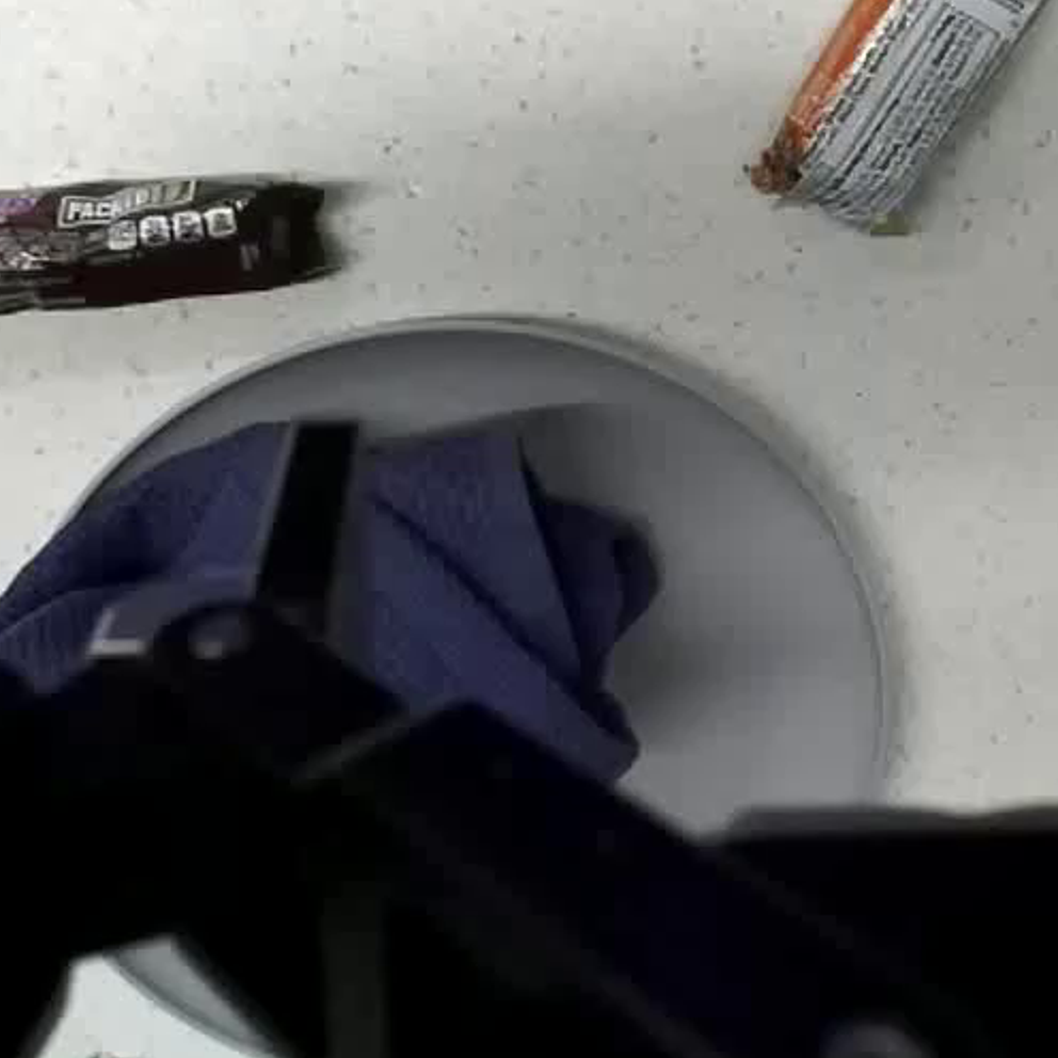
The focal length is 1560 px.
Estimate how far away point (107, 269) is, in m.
0.402
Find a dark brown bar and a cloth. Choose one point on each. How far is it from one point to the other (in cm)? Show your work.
Dark brown bar: pixel (60, 250), depth ~ 40.1 cm
Cloth: pixel (481, 598), depth ~ 39.0 cm
Offset in the image plane ~ 13.9 cm
Depth offset = 40.1 - 39.0 = 1.1 cm
Distance = sqrt(offset in the image plane**2 + depth offset**2) = sqrt(13.9**2 + 1.1**2) = 13.9 cm
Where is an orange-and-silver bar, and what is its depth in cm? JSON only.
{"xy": [948, 7], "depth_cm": 39.3}
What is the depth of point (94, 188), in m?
0.415
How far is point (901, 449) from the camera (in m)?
0.462
